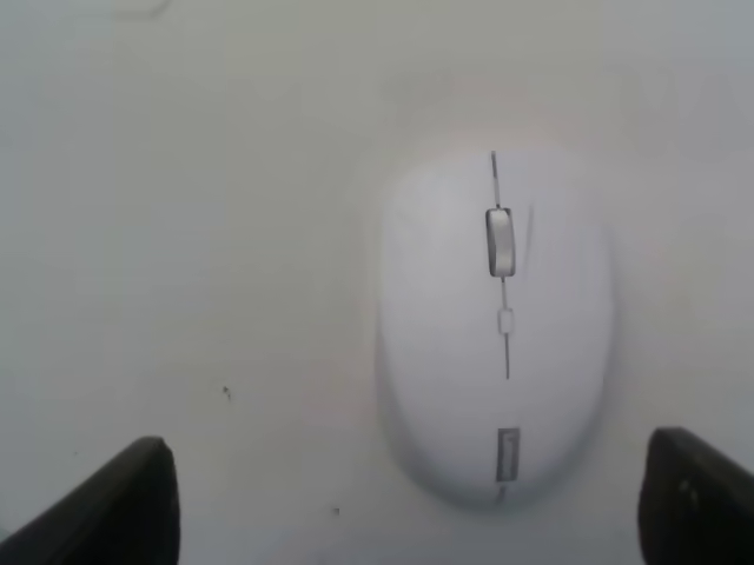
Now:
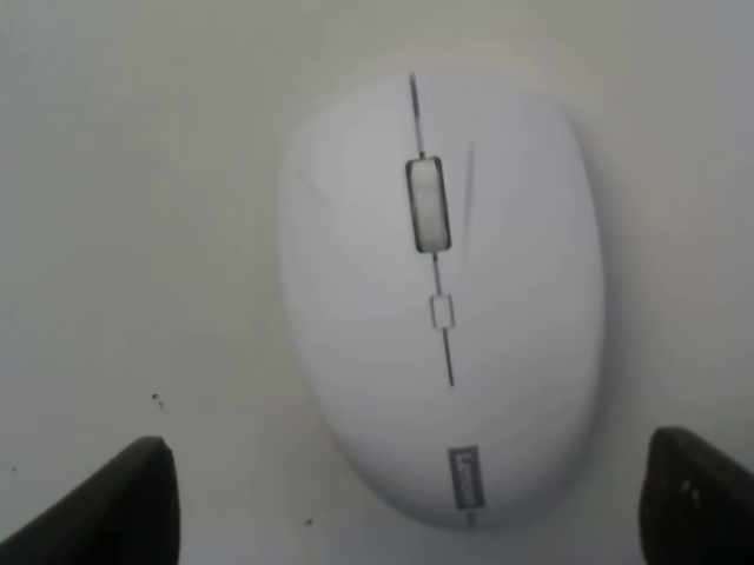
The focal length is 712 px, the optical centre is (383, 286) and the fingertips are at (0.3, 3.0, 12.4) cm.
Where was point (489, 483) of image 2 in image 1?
[523, 460]
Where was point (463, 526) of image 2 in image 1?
[492, 500]
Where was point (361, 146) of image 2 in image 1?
[452, 196]
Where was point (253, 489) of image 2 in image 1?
[295, 474]
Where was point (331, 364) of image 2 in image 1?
[413, 357]
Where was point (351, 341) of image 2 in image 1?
[433, 341]
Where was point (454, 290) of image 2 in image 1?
[515, 306]
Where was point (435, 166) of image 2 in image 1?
[507, 215]
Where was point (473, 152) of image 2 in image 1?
[533, 208]
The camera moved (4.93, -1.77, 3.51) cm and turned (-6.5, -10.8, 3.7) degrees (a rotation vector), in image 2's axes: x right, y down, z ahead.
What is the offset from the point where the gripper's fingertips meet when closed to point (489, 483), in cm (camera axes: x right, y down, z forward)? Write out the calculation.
Same point in image 1: (523, 460)
Lens distortion: small
Corrected for the turn = (523, 460) rotated by (6.5, 10.8, -3.7) degrees = (674, 370)
Parallax in x = 674 - 489 = 185 px
Pixels from centre = 674 - 383 = 291 px
Depth = (focal length * move right - pixels from centre * move ahead) / parallax = (712 * 4.93 - 291 * 3.51) / 185 = (3510.16 - 1021.41) / 185 = 2488.75 / 185 = 13.5 cm
Right of the camera = (x - centre x) * depth / focal length = (489 - 383) * 13.5 / 712 = 2.0 cm
Down from the camera = (y - centre y) * depth / focal length = (483 - 286) * 13.5 / 712 = 3.7 cm
Offset = (right, down, depth) - fingertips = (2.0, 3.7, 13.5) - (0.3, 3.0, 12.4) = (1.7, 0.7, 1.1) cm
Is that point where the fingertips would close? maybe
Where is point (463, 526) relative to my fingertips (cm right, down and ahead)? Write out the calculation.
Same point in image 1: (492, 500)
Lens distortion: small
Corrected for the turn = (492, 500) rotated by (6.5, 10.8, -3.7) degrees = (642, 411)
Parallax in x = 642 - 463 = 179 px
Pixels from centre = 642 - 383 = 259 px
Depth = (focal length * move right - pixels from centre * move ahead) / parallax = (712 * 4.93 - 259 * 3.51) / 179 = (3510.16 - 909.09) / 179 = 2601.07 / 179 = 14.5 cm
Right of the camera = (x - centre x) * depth / focal length = (463 - 383) * 14.5 / 712 = 1.6 cm
Down from the camera = (y - centre y) * depth / focal length = (526 - 286) * 14.5 / 712 = 4.9 cm
Offset = (right, down, depth) - fingertips = (1.6, 4.9, 14.5) - (0.3, 3.0, 12.4) = (1.3, 1.9, 2.1) cm
Is that point where the fingertips would close? no
